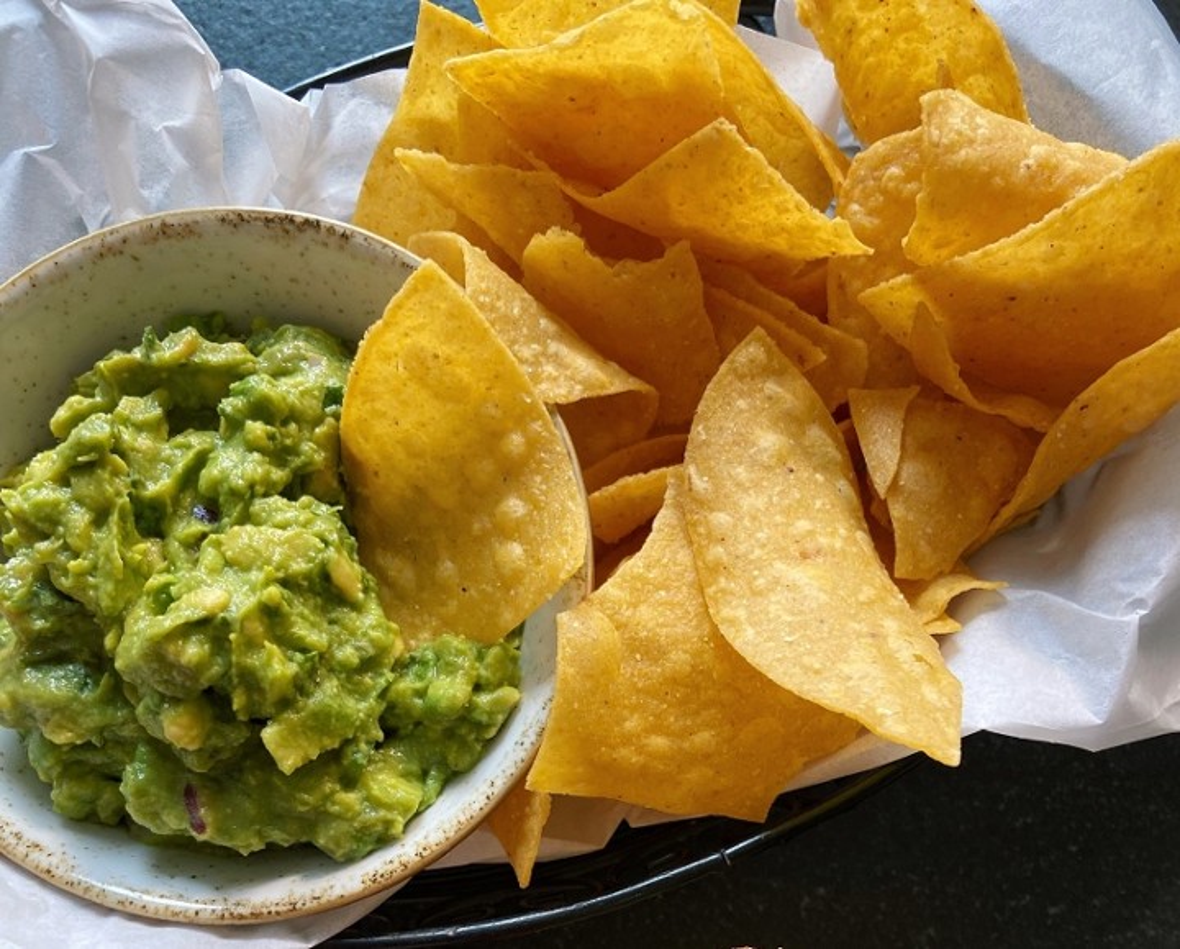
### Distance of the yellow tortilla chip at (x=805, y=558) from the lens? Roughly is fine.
36 cm

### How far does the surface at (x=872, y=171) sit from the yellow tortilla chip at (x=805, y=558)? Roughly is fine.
8 cm

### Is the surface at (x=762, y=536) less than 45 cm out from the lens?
yes

